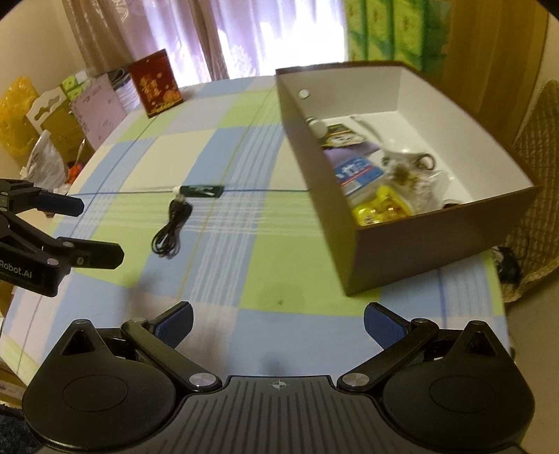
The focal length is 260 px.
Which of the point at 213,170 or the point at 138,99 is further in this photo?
the point at 138,99

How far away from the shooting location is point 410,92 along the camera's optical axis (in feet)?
1.240

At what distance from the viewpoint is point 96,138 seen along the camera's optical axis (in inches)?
39.71

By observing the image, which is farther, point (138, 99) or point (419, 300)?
point (138, 99)

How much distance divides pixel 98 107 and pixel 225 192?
1227 mm

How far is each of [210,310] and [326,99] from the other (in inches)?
15.56

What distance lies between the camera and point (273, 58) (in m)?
1.272

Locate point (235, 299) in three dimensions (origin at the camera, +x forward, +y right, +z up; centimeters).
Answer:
(27.7, -4.8, -6.4)

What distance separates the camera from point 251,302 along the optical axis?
0.893 feet

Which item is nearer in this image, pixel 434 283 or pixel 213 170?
pixel 434 283

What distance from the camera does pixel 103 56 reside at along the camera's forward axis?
1190mm

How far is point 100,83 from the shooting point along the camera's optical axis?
3.147 ft

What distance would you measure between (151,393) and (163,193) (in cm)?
40.0

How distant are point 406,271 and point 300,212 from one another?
15.5 cm

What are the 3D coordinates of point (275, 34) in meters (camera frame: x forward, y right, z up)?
(1.126, -0.018, 1.156)

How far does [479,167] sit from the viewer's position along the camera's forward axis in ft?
0.902

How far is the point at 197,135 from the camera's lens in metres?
0.481

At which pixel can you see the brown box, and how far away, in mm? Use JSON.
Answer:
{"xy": [412, 241], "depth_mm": 191}
